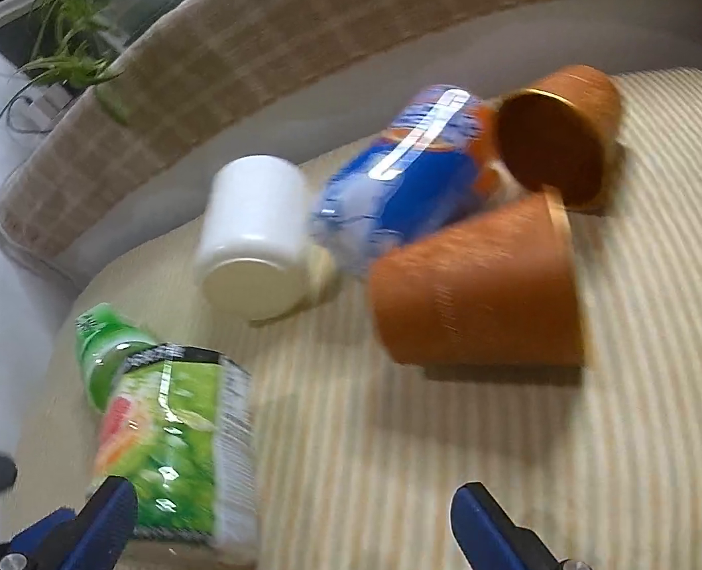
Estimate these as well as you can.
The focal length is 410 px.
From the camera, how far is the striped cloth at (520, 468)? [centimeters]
14.7
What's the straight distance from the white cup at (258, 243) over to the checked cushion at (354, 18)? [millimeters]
231
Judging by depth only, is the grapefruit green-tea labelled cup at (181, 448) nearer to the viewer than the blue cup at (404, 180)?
yep
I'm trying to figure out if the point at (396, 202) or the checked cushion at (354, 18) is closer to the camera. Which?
point at (396, 202)
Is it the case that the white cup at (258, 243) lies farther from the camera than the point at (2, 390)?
nope
